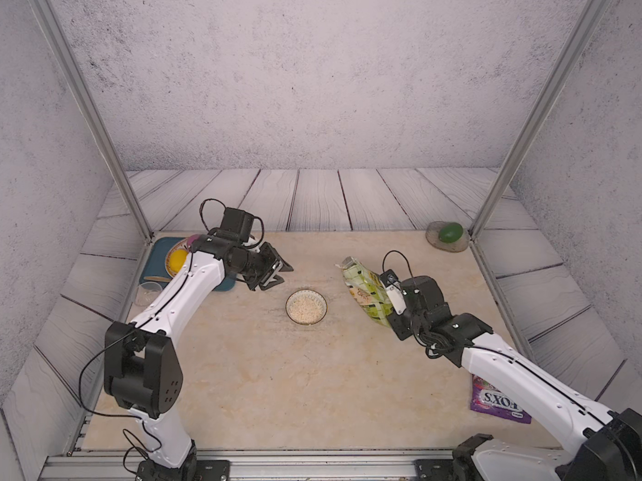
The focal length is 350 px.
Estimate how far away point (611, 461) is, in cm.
39.0
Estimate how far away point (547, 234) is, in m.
0.933
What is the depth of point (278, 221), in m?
1.240
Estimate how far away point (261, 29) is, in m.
0.799
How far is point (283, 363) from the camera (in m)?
0.924
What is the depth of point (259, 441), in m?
0.804
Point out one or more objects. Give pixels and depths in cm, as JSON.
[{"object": "grey stone dish", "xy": [432, 232], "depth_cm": 122.0}, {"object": "green toy avocado", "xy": [449, 232], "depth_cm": 117.1}]
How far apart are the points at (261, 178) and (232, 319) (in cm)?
45.0
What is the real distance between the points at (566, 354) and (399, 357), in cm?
40.3
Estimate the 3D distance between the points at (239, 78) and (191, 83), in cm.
12.4
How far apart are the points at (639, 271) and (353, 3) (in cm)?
80.5
